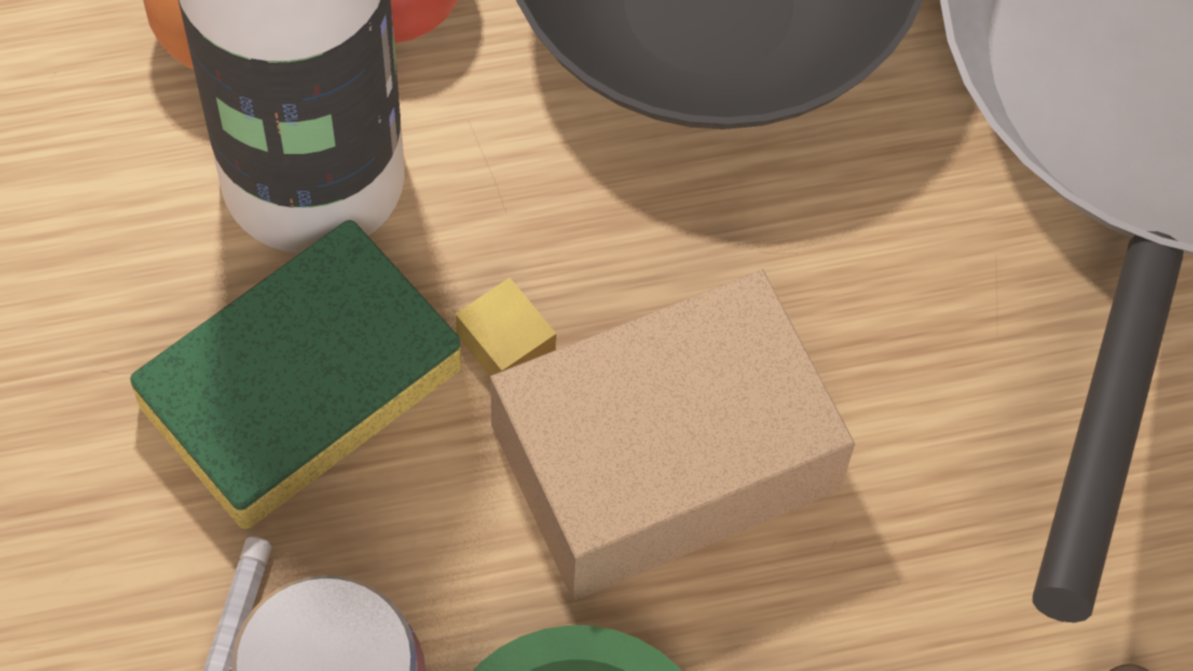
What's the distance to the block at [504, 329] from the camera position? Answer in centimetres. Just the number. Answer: 98.5
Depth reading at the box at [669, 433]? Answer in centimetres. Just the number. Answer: 93.6
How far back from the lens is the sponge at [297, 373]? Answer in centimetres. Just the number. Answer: 96.7
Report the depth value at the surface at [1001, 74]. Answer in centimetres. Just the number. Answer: 105.9
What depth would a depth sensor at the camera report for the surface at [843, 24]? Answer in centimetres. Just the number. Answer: 105.7
